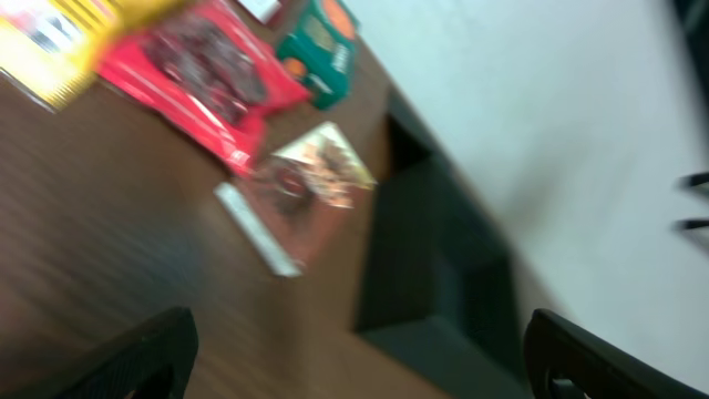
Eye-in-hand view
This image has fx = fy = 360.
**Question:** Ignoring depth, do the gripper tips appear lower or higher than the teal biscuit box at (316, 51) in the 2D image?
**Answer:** lower

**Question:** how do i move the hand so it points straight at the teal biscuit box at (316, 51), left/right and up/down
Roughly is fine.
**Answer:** left 39 mm, then up 48 mm

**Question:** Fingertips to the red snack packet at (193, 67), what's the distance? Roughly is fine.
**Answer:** about 212 mm

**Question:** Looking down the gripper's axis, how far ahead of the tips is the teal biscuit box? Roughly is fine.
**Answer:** about 301 mm

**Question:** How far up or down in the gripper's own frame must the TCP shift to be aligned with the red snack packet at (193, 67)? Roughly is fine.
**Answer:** up 47 mm

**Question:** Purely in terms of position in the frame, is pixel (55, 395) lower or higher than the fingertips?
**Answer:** lower

